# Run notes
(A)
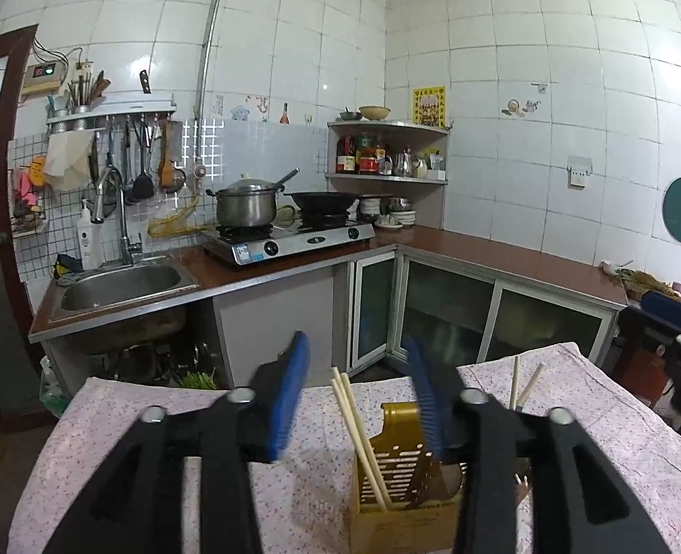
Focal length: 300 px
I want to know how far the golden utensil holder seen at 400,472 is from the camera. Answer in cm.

approximately 25.3 cm

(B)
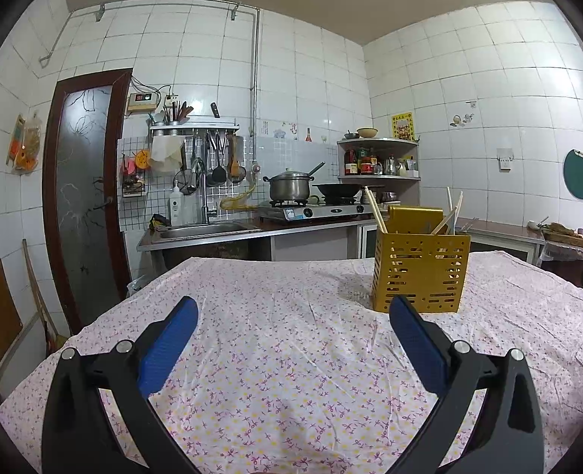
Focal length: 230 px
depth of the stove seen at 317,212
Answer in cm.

approximately 129.3 cm

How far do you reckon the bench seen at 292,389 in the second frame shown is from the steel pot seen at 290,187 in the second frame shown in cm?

approximately 121.1 cm

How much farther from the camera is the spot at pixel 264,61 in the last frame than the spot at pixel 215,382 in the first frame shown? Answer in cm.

42.5 cm

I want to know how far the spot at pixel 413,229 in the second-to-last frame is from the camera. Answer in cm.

approximately 182.5 cm

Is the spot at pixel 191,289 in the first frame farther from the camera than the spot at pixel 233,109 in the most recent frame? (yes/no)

no

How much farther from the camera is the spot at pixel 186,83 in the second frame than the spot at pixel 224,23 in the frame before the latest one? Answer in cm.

20.3 cm

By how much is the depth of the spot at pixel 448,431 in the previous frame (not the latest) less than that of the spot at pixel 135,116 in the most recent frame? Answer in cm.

103.3 cm

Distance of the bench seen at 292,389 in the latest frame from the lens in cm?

approximately 19.4 cm

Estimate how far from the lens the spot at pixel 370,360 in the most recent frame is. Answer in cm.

approximately 23.1 cm

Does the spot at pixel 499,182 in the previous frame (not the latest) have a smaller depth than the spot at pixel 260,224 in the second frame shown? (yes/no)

no

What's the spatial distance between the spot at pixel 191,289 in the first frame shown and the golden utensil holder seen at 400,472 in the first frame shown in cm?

approximately 78.0 cm

